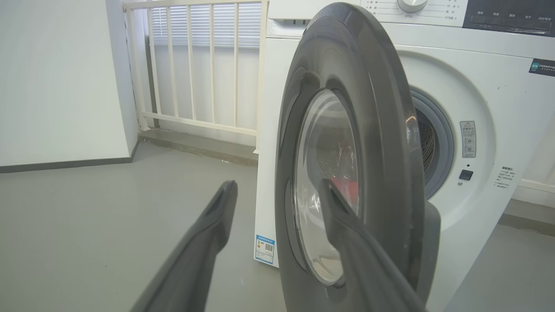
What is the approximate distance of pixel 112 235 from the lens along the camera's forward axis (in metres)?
0.836

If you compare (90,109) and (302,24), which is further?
(90,109)

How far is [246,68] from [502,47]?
1308mm

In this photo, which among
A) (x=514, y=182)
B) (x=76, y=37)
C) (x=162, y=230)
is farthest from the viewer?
(x=76, y=37)

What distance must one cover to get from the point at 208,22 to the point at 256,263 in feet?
4.822

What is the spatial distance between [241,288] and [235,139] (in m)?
1.256

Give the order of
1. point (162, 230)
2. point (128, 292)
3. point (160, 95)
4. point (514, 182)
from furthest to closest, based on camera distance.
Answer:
point (160, 95) → point (162, 230) → point (128, 292) → point (514, 182)

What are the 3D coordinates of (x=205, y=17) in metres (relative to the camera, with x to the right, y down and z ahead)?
(-0.467, -0.976, 1.337)

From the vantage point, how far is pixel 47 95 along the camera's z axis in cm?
118.4

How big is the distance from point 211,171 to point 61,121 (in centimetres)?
97.9

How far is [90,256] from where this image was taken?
0.730 metres

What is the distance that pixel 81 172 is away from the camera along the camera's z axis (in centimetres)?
134.6

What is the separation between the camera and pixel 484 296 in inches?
27.51

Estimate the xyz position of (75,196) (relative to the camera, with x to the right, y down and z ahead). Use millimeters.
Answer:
(-1079, 152, 1085)

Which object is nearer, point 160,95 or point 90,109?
point 90,109

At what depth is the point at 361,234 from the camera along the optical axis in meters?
0.069

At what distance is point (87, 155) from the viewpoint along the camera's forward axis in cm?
139.9

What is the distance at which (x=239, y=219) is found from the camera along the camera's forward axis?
1013 mm

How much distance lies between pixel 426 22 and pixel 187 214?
1.071 meters

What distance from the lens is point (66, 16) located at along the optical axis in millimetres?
1073

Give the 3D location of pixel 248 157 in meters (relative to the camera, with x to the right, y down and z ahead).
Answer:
(-0.216, -0.069, 1.568)

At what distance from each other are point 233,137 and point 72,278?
1292 millimetres

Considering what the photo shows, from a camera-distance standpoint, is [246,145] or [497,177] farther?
[246,145]
